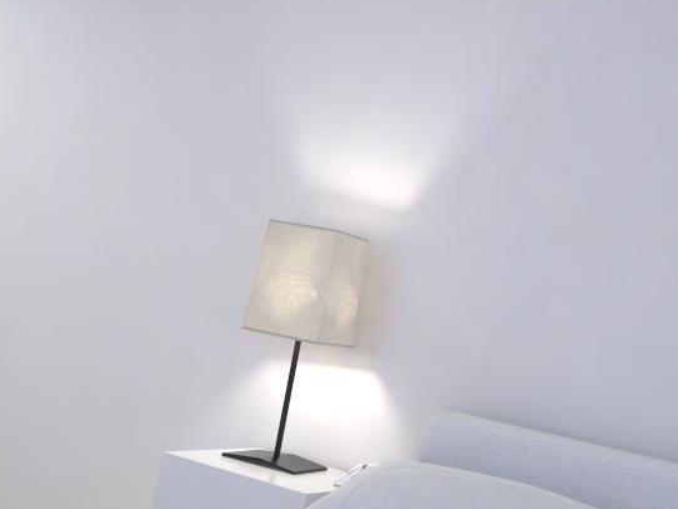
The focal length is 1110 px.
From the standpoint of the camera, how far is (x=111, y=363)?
323 centimetres

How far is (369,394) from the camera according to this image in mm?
2801

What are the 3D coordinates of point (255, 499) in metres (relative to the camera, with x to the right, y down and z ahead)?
(-0.18, 0.54, 2.44)

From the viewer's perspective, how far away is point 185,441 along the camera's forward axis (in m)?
3.07

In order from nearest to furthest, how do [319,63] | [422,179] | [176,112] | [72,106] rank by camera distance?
[422,179]
[319,63]
[176,112]
[72,106]

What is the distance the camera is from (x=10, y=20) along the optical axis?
3.63m

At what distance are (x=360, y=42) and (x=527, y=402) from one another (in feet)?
3.45

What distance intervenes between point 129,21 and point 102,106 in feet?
0.87

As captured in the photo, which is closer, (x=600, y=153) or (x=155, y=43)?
(x=600, y=153)

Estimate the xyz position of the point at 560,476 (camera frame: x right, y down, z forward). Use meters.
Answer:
(0.47, 0.47, 2.35)

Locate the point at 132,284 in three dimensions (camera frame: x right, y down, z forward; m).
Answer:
(-0.60, 0.09, 3.23)

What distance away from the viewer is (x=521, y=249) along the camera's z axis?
8.68 ft

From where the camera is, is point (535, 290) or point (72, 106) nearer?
point (535, 290)

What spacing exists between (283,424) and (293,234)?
18.3 inches

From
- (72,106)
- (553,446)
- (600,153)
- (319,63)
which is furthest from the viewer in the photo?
(72,106)

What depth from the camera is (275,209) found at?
9.90 ft

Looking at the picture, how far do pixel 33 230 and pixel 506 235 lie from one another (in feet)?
5.12

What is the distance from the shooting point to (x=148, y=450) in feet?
10.3

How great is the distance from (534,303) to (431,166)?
447 millimetres

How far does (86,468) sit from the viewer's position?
3.23 metres

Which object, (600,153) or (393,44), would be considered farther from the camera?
(393,44)

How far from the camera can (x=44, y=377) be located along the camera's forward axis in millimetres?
3356

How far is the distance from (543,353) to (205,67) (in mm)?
1307
